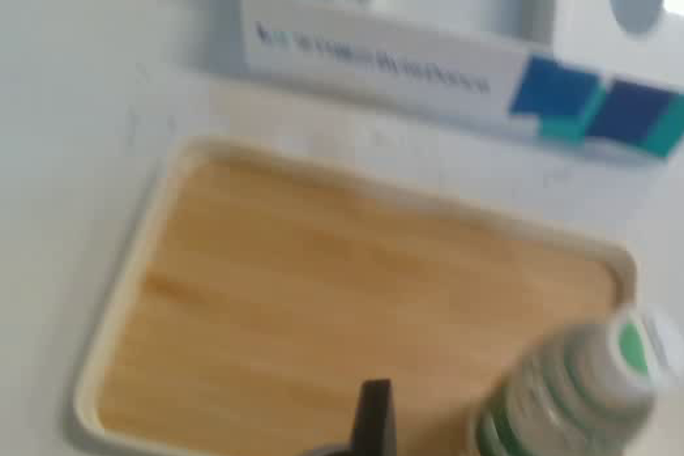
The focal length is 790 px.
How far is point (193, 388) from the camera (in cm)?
44.2
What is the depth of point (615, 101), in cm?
50.9
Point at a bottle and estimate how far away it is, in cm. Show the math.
Location: (564, 414)
Edges: (520, 365), (620, 453)
Size in pixels = sqrt((620 - 520)**2 + (453 - 365)**2) = 133 px
Actual size ~ 5.9 cm
Distance = focal length * actual size / size in pixels = 790 * 5.9 / 133 = 35.0 cm
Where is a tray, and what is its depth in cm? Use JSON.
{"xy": [282, 281], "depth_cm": 47.6}
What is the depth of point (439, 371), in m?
0.470
